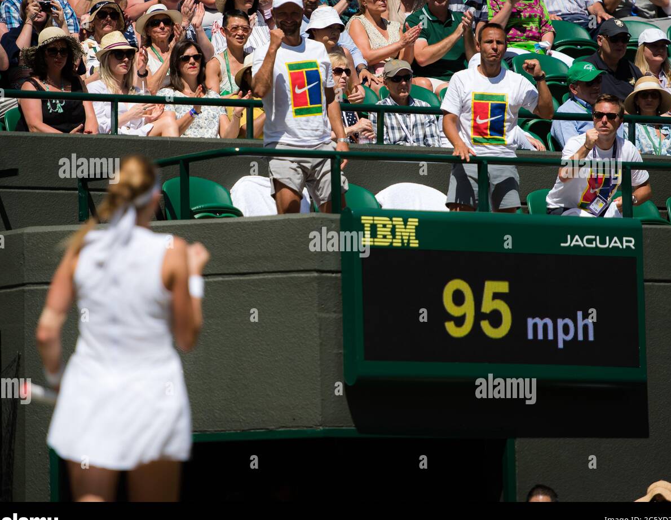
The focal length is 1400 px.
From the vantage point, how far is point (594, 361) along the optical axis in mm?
10084

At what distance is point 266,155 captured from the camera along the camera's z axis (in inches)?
385

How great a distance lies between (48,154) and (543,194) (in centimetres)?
400

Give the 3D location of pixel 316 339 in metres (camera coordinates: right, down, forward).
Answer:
(-0.13, 0.54, 9.56)

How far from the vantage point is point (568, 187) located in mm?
10616

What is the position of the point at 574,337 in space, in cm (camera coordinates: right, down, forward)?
(172, 56, 1005)

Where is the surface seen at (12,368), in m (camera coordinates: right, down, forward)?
(-2.30, 0.77, 9.94)

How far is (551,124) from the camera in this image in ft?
42.2

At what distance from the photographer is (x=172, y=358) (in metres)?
4.90

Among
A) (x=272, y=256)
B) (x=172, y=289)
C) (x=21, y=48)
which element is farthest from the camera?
(x=21, y=48)

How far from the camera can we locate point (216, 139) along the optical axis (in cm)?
1158

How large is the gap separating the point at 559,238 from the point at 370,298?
1.53m

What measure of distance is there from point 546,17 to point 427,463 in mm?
6459

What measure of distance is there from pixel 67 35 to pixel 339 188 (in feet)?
9.07

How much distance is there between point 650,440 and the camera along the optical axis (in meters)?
10.3

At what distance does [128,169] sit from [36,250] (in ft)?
17.7

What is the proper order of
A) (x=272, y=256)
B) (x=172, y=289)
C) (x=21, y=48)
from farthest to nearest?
(x=21, y=48)
(x=272, y=256)
(x=172, y=289)

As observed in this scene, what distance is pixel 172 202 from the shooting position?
10717 millimetres

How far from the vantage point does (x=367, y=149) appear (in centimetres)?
1173

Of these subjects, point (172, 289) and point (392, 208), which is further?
point (392, 208)

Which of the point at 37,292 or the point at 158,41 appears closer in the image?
the point at 37,292

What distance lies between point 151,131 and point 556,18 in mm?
6791

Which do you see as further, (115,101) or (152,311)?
(115,101)
